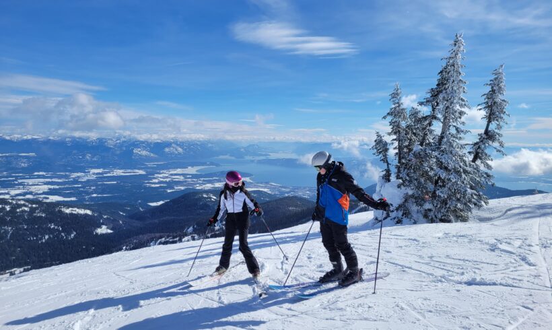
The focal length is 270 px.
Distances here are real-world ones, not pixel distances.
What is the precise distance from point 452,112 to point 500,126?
5983 mm

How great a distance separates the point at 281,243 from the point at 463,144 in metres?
16.4

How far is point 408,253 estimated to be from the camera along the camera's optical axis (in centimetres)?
776

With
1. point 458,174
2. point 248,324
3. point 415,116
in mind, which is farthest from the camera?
point 415,116

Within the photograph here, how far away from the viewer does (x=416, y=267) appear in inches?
253

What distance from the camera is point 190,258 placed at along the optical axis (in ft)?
31.2

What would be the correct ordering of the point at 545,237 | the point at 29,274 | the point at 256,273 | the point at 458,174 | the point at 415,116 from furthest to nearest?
1. the point at 415,116
2. the point at 458,174
3. the point at 29,274
4. the point at 545,237
5. the point at 256,273

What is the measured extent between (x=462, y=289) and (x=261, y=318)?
3594 mm

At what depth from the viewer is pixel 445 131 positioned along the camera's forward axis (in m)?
18.3

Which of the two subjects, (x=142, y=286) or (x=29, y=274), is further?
(x=29, y=274)

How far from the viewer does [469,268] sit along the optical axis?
601 cm

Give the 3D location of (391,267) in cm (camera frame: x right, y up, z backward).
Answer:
(280, -247, -656)

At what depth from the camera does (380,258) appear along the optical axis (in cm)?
733

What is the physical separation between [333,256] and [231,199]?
99.3 inches

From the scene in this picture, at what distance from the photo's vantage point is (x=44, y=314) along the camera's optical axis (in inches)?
213

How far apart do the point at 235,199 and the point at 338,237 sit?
2409 millimetres

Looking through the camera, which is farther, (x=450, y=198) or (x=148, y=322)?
(x=450, y=198)

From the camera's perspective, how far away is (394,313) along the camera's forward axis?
410cm

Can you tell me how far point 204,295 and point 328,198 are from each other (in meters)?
3.16

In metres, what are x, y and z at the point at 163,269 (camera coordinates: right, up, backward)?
(-3.36, -3.12, -8.12)

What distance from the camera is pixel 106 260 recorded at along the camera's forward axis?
37.5 ft

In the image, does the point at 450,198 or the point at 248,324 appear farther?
the point at 450,198

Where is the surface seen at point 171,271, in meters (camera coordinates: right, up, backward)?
(-2.96, -3.02, -7.71)
